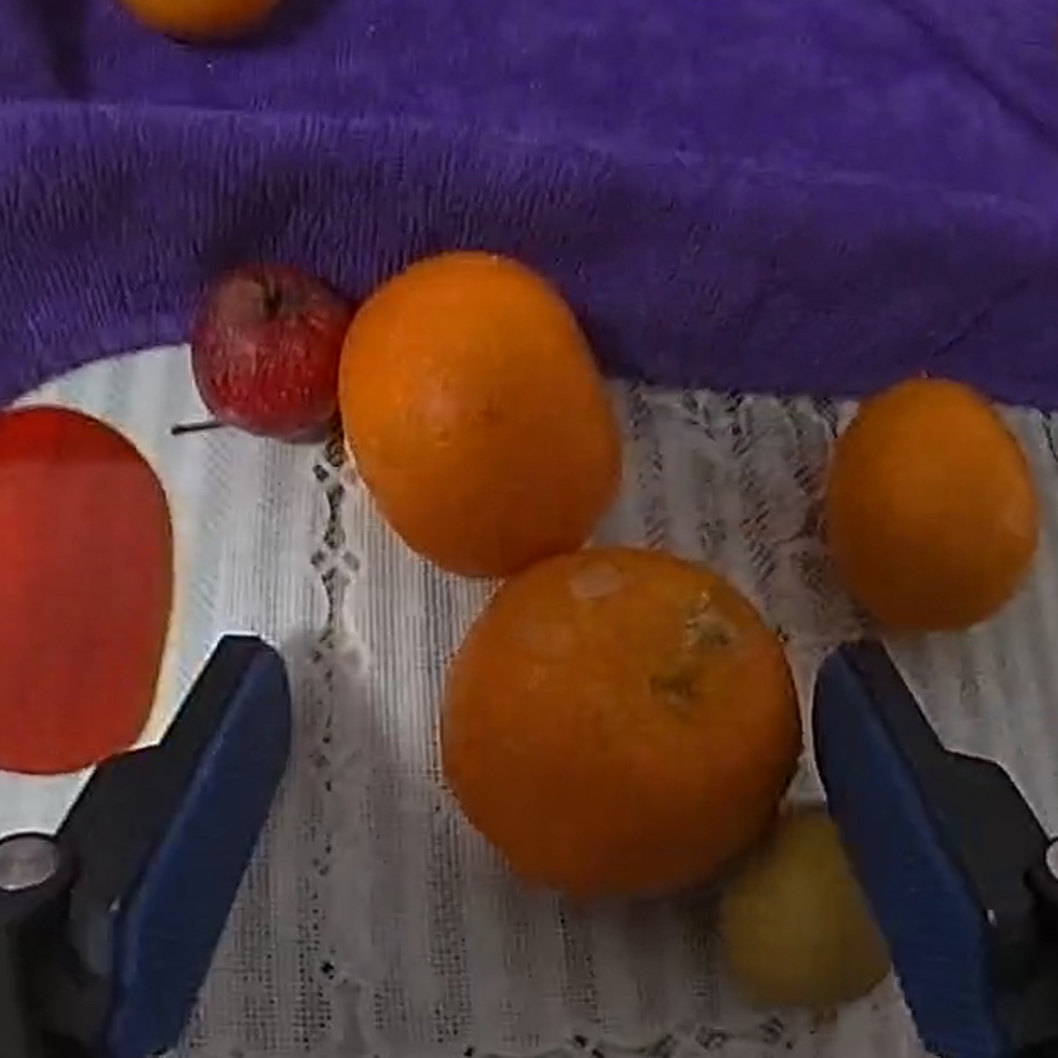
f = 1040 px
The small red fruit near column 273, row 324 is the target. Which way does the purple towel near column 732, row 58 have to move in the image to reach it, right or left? Left
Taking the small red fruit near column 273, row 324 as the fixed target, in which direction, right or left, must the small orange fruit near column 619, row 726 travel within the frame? Left
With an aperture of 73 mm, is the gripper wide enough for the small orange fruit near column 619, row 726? Yes
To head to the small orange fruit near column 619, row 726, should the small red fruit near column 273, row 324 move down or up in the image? Down
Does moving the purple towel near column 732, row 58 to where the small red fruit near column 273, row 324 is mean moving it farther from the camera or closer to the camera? Closer
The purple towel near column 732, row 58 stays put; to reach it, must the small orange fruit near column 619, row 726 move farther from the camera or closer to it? Farther
